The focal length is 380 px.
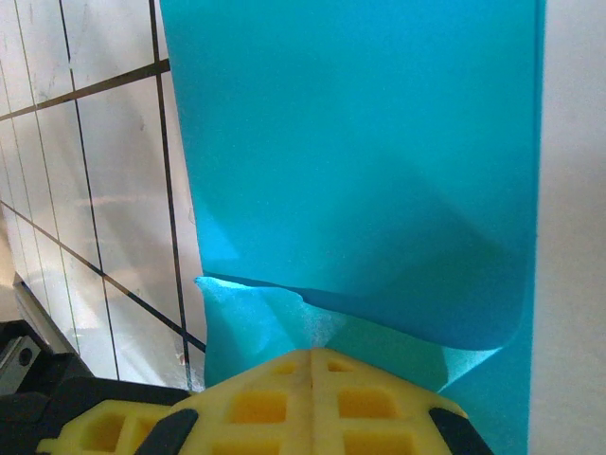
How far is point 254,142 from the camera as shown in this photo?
96 mm

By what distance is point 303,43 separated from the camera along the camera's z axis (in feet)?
0.258

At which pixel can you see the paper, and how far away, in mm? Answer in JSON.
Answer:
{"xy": [360, 161], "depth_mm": 74}

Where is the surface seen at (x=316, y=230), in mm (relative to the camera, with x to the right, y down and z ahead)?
(3, 0, 86)

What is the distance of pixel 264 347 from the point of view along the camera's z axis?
110 mm

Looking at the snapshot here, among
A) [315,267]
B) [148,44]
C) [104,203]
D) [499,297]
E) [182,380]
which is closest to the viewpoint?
[499,297]

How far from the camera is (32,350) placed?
0.444ft

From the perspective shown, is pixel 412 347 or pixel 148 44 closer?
pixel 412 347

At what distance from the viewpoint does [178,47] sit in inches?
4.36

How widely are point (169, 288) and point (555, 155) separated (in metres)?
0.140

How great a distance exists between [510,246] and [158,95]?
0.121m

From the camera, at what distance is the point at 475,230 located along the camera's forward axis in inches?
2.40

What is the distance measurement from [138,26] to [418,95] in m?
0.115

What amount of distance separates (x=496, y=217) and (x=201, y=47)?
0.291 ft

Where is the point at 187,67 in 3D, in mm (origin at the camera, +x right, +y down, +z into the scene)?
(-34, -48, 110)

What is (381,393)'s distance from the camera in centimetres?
7.0

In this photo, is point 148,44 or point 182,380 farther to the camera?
point 182,380

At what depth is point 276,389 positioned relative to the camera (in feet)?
0.232
